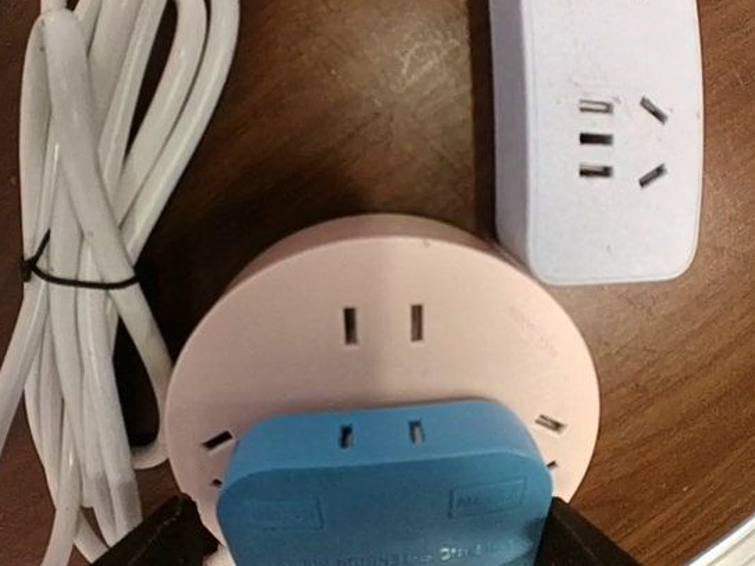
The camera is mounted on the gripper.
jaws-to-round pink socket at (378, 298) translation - Right by 0.2 cm, up by 4.9 cm, forward by 1.4 cm.
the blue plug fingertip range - 2.1 cm.
